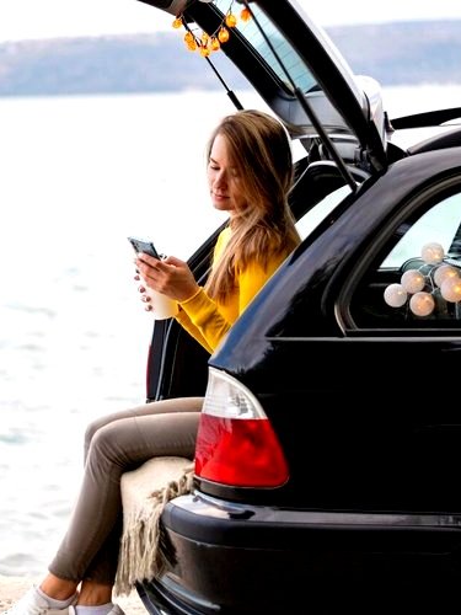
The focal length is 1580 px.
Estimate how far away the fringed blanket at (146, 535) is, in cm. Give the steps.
Edges: (158, 458), (151, 580)
Physical size ≈ 29.1 cm
Apparent size = √((158 - 151)² + (580 - 458)²) = 122 px
Depth = focal length × physical size / apparent size = 1580 × 29.1 / 122 = 376.9 cm
